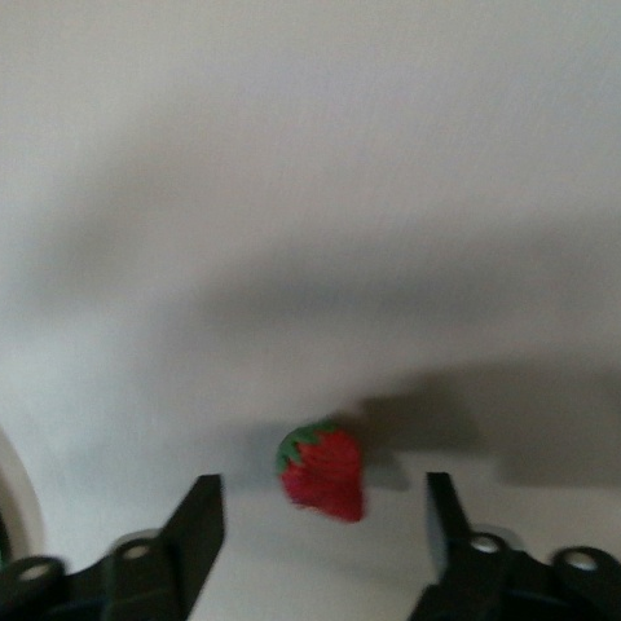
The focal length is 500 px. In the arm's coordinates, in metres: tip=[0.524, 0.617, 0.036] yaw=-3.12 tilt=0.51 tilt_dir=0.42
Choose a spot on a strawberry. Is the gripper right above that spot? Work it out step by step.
Strawberry: at (325, 472)
Where the gripper would land: (352, 462)
Gap right in the image ≈ -0.008 m
Gap up in the image ≈ -0.003 m
Image right, in the arm's axes = (cos(yaw), sin(yaw)) = (cos(-3.12), sin(-3.12)) = (-1.000, -0.022)
Image up, in the arm's axes = (-sin(yaw), cos(yaw)) = (0.022, -1.000)
Move = gap right × image right + gap up × image up = -0.008 × (-1.000, -0.022) + (-0.003) × (0.022, -1.000) = (0.008, 0.003) m
Target = tip + move = (0.524, 0.617) + (0.008, 0.003) = (0.532, 0.620) m
Length of the move = √(0.008² + 0.003²) = 0.009 m
Lined up (within 0.02 m)? 0.009 < 0.02, so yes
